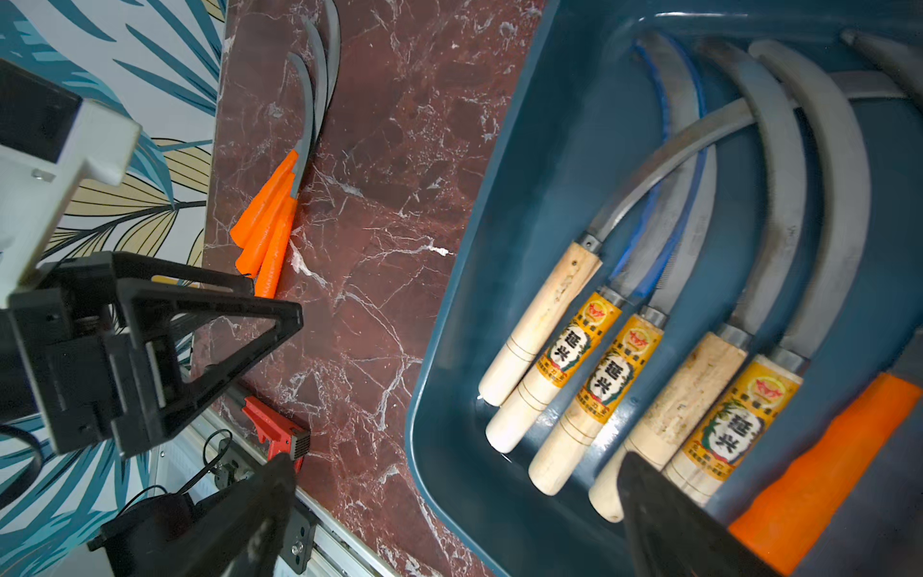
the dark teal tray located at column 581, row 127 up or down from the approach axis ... up
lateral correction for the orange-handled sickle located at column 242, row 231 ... left
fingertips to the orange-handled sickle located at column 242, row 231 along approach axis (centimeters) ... 33.2
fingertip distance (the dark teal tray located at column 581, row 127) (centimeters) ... 22.2
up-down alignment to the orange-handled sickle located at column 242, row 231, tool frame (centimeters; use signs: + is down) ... 4.0
